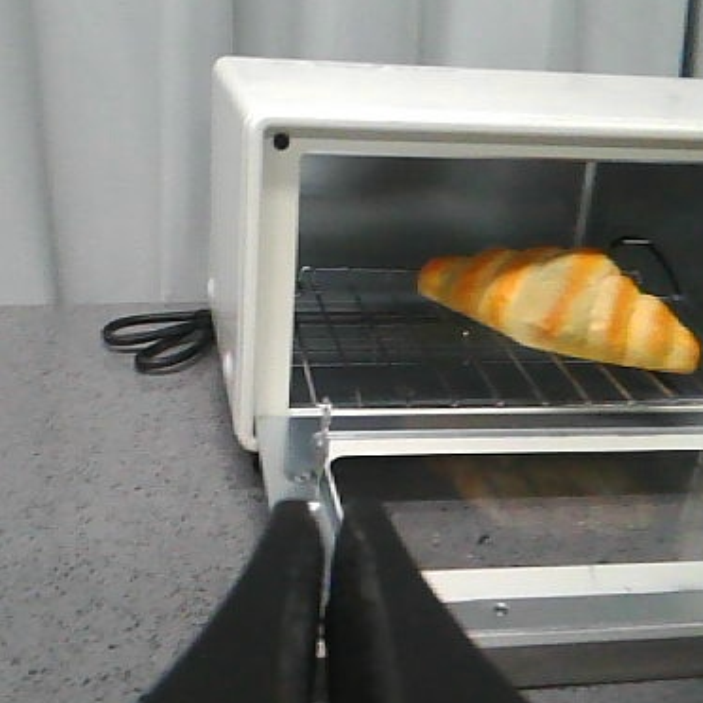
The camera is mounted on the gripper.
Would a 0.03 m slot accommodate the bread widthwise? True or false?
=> false
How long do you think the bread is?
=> 0.144 m
